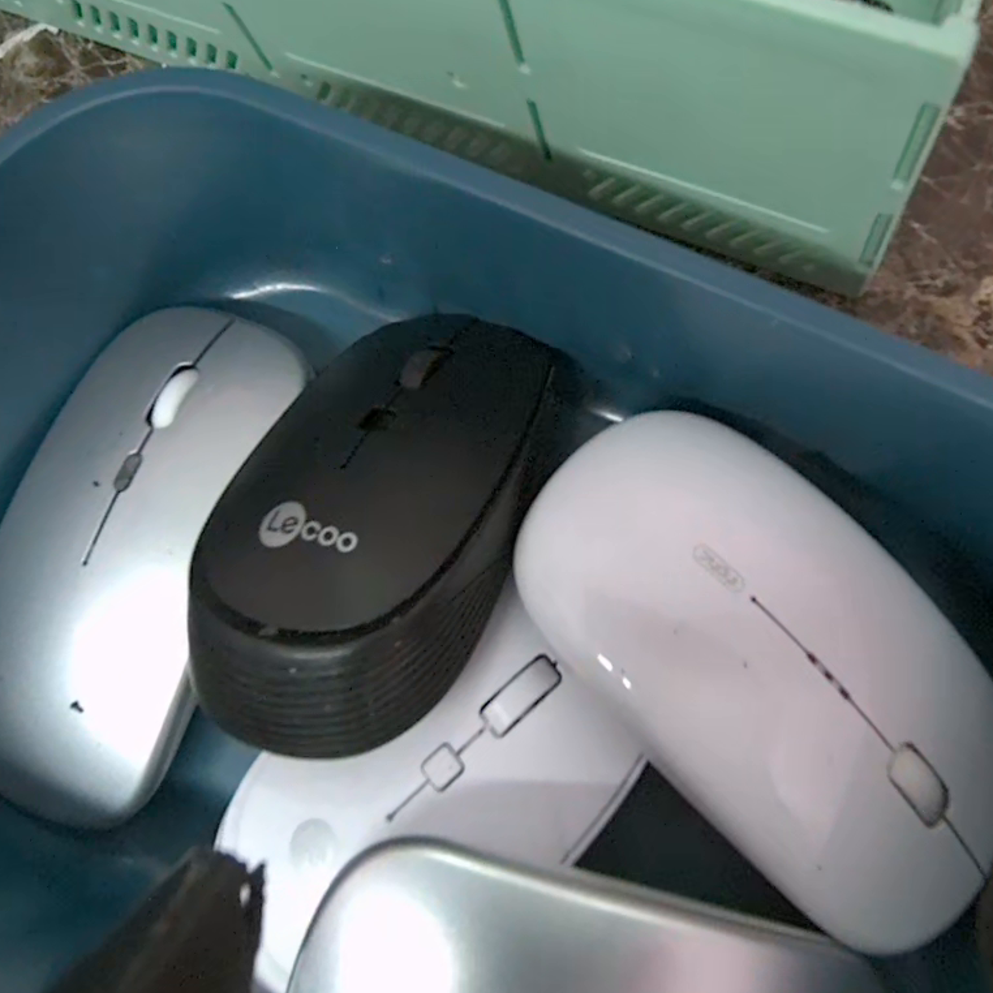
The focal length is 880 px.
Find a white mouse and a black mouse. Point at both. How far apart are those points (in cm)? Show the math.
White mouse: at (803, 690), depth ~ 15.9 cm
Black mouse: at (351, 559), depth ~ 16.0 cm
Gap across the image ~ 8.5 cm
Depth gap = 16.0 - 15.9 = 0.1 cm
Total distance = sqrt(gap across the image**2 + depth gap**2) = sqrt(8.5**2 + 0.1**2) = 8.5 cm
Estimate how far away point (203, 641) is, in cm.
16.0
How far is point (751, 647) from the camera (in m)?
0.159
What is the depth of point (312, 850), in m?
0.166
